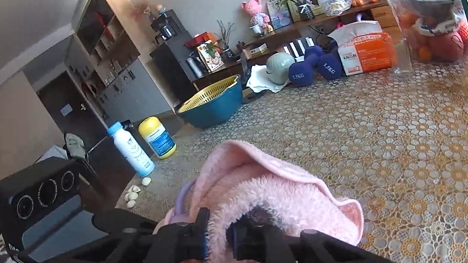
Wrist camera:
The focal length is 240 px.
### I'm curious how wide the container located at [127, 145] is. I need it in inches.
1.9 in

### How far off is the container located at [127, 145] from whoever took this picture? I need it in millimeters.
564 mm

